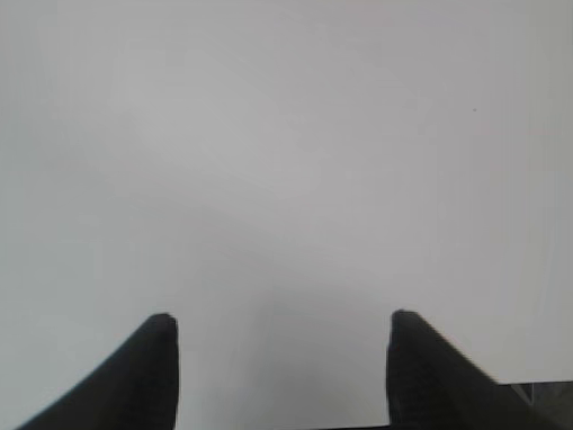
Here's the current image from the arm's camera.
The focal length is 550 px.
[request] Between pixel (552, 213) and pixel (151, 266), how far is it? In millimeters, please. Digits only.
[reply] 264
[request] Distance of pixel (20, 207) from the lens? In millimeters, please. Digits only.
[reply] 337
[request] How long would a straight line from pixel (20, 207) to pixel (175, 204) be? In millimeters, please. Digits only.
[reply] 93
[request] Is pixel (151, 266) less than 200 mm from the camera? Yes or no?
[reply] no
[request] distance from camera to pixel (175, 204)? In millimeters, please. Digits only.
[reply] 346
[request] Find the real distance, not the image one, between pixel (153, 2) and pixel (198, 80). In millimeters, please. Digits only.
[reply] 53
